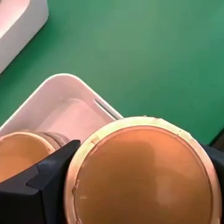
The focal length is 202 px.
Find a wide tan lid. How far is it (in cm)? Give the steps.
Pixel: (140, 171)
Edges: (68, 170), (214, 170)
Span in pixels = 214 - 68 = 146 px
Physical span ≈ 5.3 cm
Depth = focal length * physical span / span in pixels = 202 * 5.3 / 146 = 7.3 cm
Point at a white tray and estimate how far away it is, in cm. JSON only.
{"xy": [64, 102], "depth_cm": 26.6}
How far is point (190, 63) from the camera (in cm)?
30.2
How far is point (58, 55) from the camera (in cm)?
29.0
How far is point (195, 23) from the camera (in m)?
0.31
